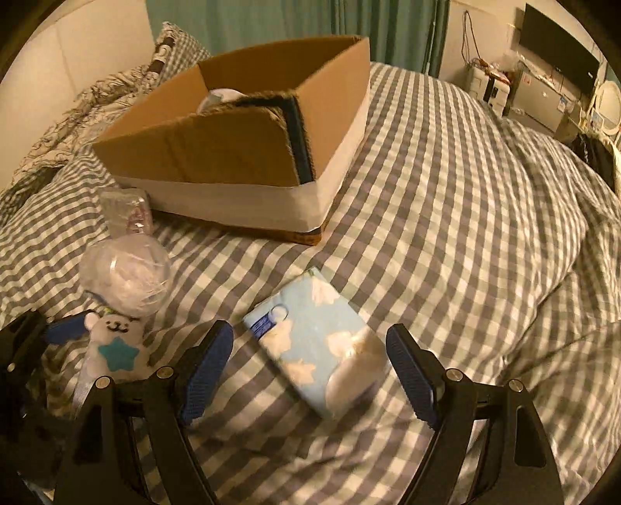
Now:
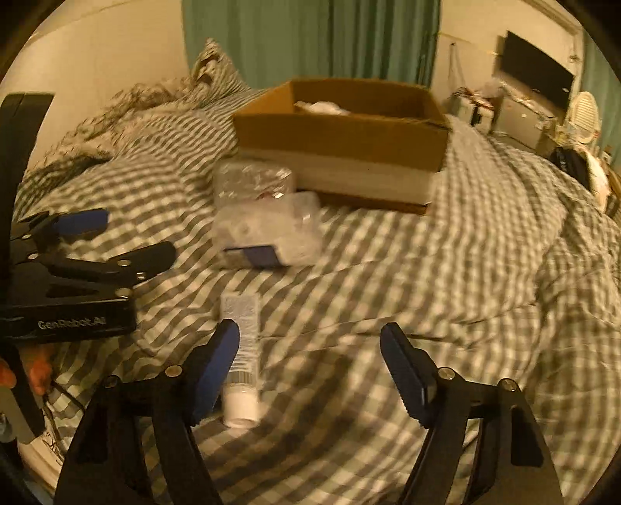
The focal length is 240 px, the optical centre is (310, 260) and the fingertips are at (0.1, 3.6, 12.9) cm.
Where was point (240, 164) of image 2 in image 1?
[112, 193]
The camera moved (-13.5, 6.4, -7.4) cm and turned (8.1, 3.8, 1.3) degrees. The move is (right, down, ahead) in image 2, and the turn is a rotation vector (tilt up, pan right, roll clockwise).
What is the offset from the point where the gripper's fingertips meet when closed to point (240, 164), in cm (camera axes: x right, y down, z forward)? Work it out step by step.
In image 1: (112, 193)
Lens distortion: too large to triangulate
Estimated depth ~ 23.8 cm
Right of the camera ~ -7.5 cm
Down from the camera ~ -10.3 cm
Offset = (right, down, depth) - fingertips = (-7.5, -10.3, 23.8) - (0.1, 3.6, 12.9) = (-7.6, -13.9, 10.9) cm
Is that point where the fingertips would close? no
